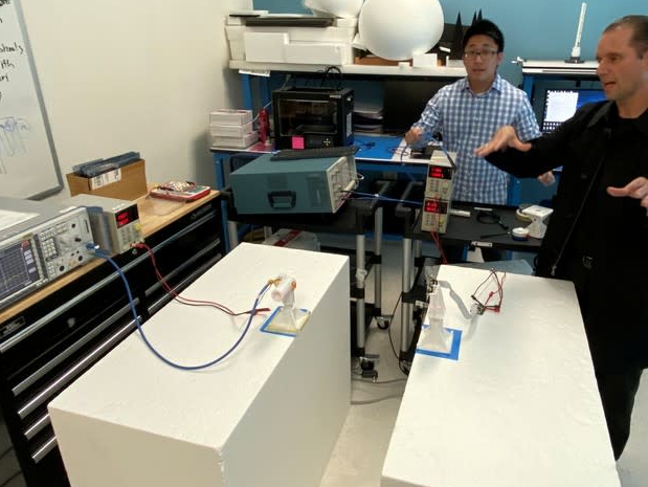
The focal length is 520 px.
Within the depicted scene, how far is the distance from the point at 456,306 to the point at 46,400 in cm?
132

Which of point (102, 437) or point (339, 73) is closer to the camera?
point (102, 437)

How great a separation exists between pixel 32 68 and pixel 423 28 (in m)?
2.04

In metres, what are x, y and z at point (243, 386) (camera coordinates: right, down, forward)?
(-0.19, 0.35, 1.25)

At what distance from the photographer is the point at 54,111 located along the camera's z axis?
235 cm

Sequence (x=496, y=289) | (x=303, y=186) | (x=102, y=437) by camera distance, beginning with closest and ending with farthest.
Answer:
(x=102, y=437) < (x=496, y=289) < (x=303, y=186)

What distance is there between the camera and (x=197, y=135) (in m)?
3.44

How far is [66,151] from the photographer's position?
7.96 ft

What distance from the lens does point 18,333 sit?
60.1 inches

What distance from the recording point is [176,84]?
3.17 meters

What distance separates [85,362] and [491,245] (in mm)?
1537

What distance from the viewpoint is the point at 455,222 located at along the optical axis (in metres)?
2.19

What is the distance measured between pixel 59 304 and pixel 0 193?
757 millimetres

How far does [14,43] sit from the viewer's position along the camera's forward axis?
2.12 metres

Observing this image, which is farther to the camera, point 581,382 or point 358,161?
point 358,161

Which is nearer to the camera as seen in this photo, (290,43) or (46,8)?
(46,8)

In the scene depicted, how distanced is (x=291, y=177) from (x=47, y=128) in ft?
3.61

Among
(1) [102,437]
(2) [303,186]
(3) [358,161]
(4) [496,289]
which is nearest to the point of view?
(1) [102,437]

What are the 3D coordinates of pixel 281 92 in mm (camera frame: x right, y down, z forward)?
(-241, -861, 2980)

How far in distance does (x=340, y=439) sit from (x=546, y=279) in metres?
1.03

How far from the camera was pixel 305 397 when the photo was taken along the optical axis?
158 cm

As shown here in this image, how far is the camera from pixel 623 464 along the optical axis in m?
1.93

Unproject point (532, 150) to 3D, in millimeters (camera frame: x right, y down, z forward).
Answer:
(707, -315, 1723)
